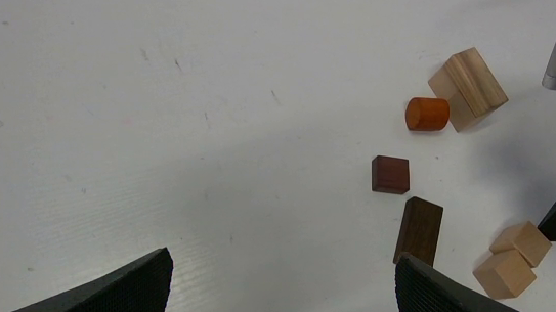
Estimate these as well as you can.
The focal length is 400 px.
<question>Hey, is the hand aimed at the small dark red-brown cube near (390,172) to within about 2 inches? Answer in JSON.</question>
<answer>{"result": false}</answer>
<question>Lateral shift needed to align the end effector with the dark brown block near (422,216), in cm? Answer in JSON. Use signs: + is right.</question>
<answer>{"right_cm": 11.1}</answer>
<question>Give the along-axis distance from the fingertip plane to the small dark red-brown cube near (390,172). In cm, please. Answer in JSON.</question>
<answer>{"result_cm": 16.6}</answer>
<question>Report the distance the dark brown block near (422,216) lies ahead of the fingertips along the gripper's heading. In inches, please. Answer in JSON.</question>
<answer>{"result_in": 5.2}</answer>
